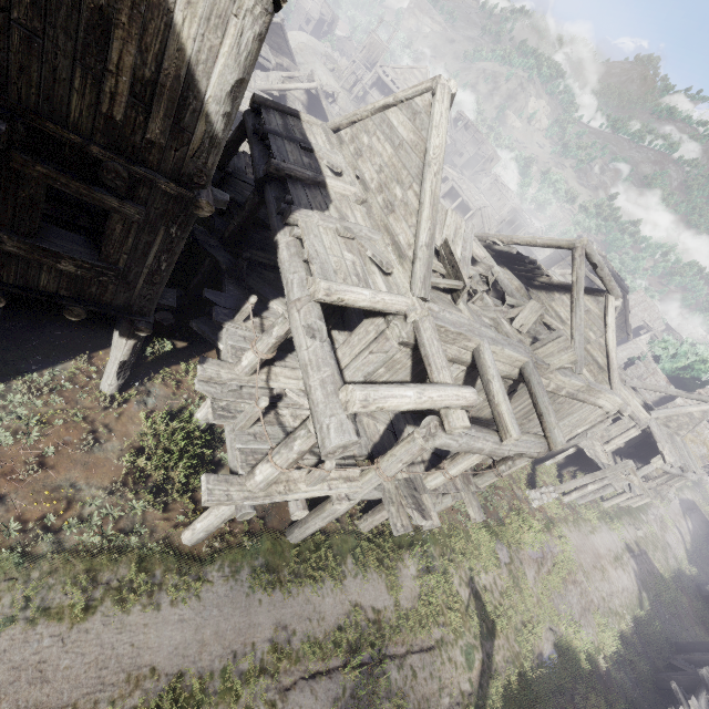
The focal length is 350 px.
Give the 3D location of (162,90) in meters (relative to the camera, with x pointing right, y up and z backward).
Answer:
(-2.11, 2.90, -3.89)

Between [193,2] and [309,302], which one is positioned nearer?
[193,2]

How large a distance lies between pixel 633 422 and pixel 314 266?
916 inches

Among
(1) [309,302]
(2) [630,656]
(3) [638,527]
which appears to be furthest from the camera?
(3) [638,527]

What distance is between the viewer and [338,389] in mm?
5379

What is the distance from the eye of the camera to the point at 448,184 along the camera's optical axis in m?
46.7

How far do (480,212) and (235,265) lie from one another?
47095mm

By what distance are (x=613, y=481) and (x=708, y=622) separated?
1627cm

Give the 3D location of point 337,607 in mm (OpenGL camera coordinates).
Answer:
(-400, -5902, -8266)

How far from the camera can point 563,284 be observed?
18.7 metres

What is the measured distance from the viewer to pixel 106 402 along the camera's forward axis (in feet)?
25.7

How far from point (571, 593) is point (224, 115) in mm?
20133

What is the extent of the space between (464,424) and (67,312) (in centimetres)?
694

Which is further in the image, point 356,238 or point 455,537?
point 455,537

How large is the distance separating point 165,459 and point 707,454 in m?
45.1

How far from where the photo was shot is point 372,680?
7.72 meters

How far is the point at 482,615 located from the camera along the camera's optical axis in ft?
36.4

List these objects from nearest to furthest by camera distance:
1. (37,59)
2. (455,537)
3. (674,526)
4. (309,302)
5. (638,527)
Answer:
(37,59), (309,302), (455,537), (638,527), (674,526)

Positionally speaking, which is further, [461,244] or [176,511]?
[461,244]

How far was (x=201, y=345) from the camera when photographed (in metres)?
10.3

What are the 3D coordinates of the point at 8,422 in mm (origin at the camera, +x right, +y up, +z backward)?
(-6454, -1270, -6609)

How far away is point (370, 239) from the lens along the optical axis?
337 inches

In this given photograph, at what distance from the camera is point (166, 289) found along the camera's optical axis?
280 inches
